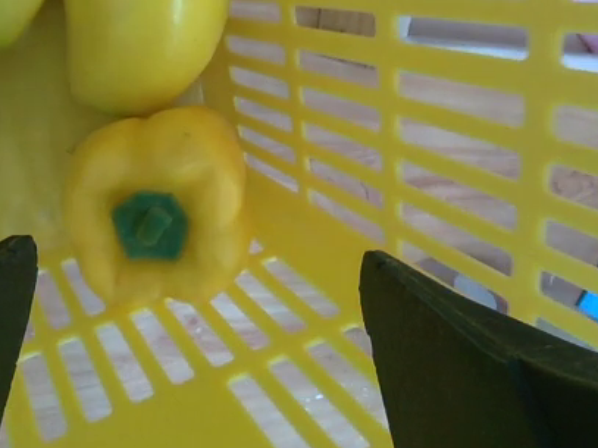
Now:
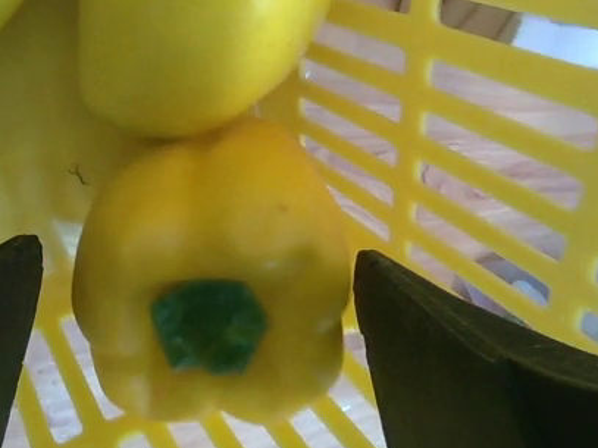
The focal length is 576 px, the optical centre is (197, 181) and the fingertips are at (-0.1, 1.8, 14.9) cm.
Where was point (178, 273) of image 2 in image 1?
[126, 186]
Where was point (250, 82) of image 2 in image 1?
[175, 70]
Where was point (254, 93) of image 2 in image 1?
[182, 79]
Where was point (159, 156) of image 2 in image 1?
[119, 121]
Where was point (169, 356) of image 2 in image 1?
[126, 250]
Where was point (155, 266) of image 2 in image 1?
[111, 184]
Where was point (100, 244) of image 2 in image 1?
[74, 170]
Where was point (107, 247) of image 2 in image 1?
[78, 170]
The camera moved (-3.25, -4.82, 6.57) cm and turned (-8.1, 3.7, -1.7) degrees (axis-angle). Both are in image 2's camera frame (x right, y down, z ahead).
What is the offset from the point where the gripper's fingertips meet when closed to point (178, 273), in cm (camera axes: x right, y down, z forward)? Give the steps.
Match in image 1: (126, 186)
Lens distortion: small
With the camera's turn undone = (126, 186) rotated by (8.1, -3.7, 1.7) degrees = (88, 101)
Shift in y = 101 - 273 = -172 px
Pixels from centre = 101 - 181 = -80 px
Depth = (focal length * move down - pixels from centre * move ahead) / shift = (576 * (-4.82) - (-80) * 6.57) / (-172) = (-2776.32 - (-525.6)) / (-172) = -2250.72 / (-172) = 13.1 cm
Right of the camera = (x - centre x) * depth / focal length = (178 - 197) * 13.1 / 576 = -0.4 cm
Down from the camera = (y - centre y) * depth / focal length = (273 - 181) * 13.1 / 576 = 2.1 cm
From the fingertips = (right, down, depth) - fingertips = (-0.4, 2.1, 13.1) - (-0.1, 1.8, 14.9) = (-0.3, 0.3, -1.8) cm
Between the fingers? maybe
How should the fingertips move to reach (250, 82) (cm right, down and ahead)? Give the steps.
Match in image 1: (175, 70)
Lens distortion: small
With the camera's turn undone = (175, 70) rotated by (8.1, -3.7, 1.7) degrees = (141, -19)
Shift in x = 141 - 250 = -109 px
Pixels from centre = 141 - 197 = -56 px
Depth = (focal length * move right - pixels from centre * move ahead) / shift = (576 * (-3.25) - (-56) * 6.57) / (-109) = (-1872 - (-367.92)) / (-109) = -1504.08 / (-109) = 13.8 cm
Right of the camera = (x - centre x) * depth / focal length = (250 - 197) * 13.8 / 576 = 1.3 cm
Down from the camera = (y - centre y) * depth / focal length = (82 - 181) * 13.8 / 576 = -2.4 cm
From the fingertips = (right, down, depth) - fingertips = (1.3, -2.4, 13.8) - (-0.1, 1.8, 14.9) = (1.4, -4.2, -1.1) cm
Between the fingers? no
